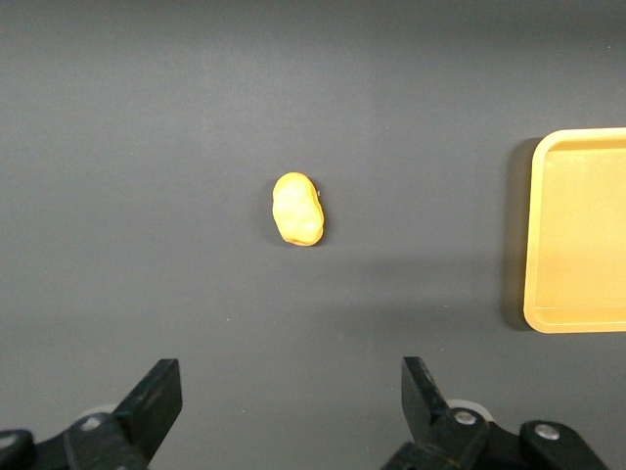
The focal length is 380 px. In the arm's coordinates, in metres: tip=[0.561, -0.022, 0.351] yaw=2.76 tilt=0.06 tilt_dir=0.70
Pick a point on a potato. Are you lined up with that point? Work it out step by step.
Potato: at (299, 208)
Spot straight below the gripper: (316, 247)
Gap right in the picture ≈ -0.018 m
Gap up in the picture ≈ 0.056 m
Picture right, in the arm's axes = (cos(yaw), sin(yaw)) = (cos(2.76), sin(2.76)) = (-0.928, 0.372)
Picture up, in the arm's axes = (-sin(yaw), cos(yaw)) = (-0.372, -0.928)
Move = gap right × picture right + gap up × picture up = -0.018 × (-0.928, 0.372) + 0.056 × (-0.372, -0.928) = (-0.004, -0.059) m
New position = tip + move = (0.561, -0.022) + (-0.004, -0.059) = (0.557, -0.081) m
Length of the move = √((-0.004)² + (-0.059)²) = 0.059 m
Lined up (within 0.02 m)? 0.059 ≥ 0.02, so no
